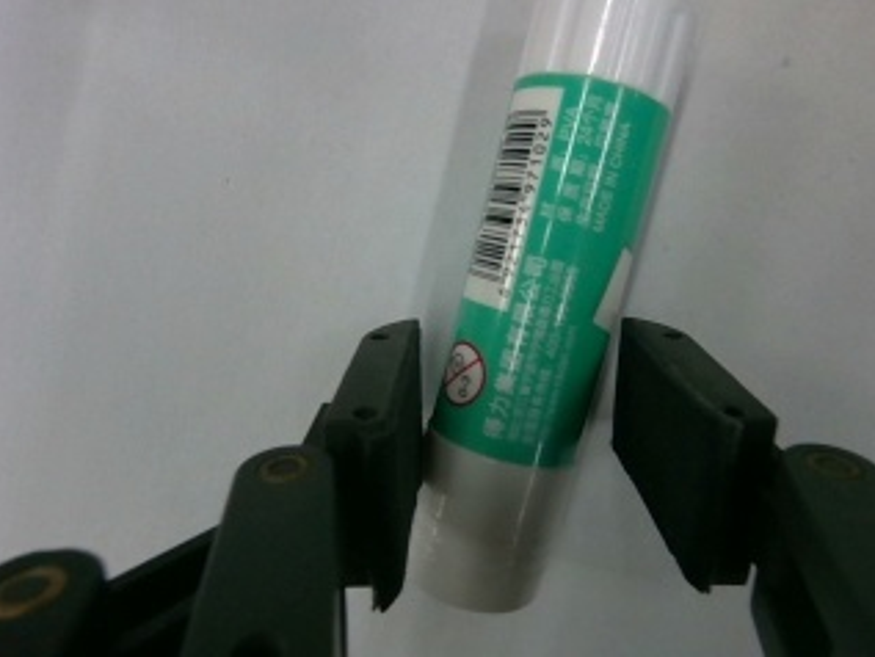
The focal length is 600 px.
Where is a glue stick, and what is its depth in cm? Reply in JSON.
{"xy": [603, 59], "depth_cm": 8.2}
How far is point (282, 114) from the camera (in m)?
0.112
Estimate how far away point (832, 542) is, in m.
0.054
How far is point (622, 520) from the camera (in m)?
0.115
